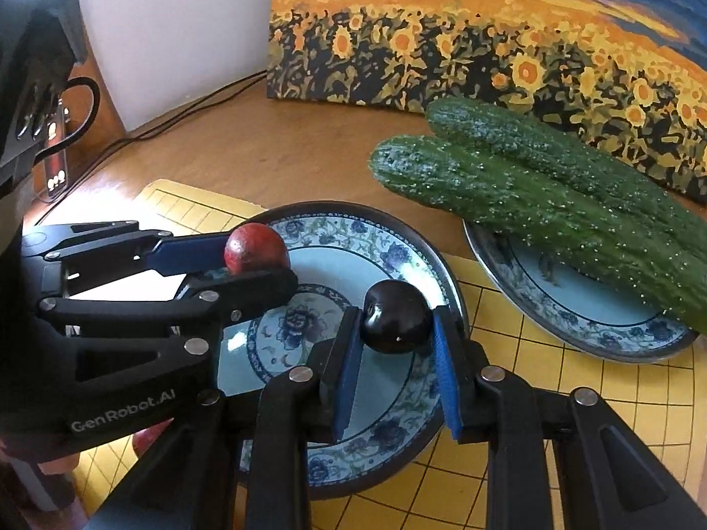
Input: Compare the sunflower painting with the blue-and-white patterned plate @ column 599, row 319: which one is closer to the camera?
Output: the blue-and-white patterned plate
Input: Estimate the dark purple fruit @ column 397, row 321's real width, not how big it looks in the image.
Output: 2.5cm
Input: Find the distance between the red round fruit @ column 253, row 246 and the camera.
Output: 12.5cm
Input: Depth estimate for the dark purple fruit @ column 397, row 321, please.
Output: 10.7cm
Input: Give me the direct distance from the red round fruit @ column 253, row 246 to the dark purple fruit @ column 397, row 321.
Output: 7.0cm
